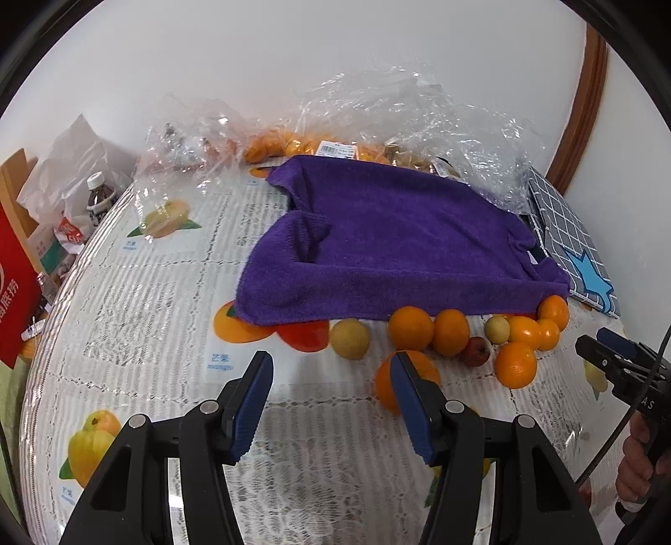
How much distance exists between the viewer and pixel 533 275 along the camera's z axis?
0.253 metres

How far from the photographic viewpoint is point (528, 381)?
0.150m

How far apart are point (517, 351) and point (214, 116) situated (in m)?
0.422

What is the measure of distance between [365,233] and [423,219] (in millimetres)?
96

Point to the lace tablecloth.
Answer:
[139, 336]

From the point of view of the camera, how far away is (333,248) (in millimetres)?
233

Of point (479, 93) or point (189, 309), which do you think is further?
point (479, 93)

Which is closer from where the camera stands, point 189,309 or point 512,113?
point 189,309

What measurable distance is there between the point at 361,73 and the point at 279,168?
0.742 feet

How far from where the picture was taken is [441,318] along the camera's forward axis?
17.5cm

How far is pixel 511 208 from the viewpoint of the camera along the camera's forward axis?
1.028 feet

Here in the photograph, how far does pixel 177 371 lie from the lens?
141 millimetres

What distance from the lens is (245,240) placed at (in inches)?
9.07

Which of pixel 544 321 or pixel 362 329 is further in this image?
pixel 544 321

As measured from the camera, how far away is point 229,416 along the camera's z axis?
6.8 centimetres

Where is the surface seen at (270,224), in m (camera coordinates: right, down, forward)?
(-0.062, -0.068, 0.251)

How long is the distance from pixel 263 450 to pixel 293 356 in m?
0.065

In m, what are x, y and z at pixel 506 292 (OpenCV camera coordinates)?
(0.164, 0.002, 0.202)
